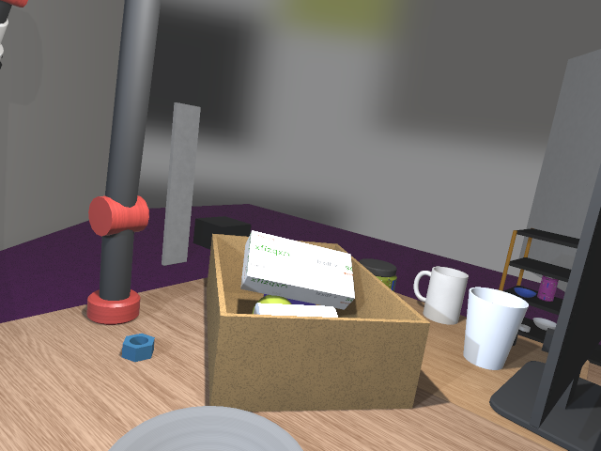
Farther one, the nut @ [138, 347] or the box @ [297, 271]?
The box
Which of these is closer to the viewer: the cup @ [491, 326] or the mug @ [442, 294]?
The cup
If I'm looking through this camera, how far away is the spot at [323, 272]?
68.1 cm
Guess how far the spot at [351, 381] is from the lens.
52.0 cm
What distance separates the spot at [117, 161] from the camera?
61.6 cm
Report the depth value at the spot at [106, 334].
62.9 cm
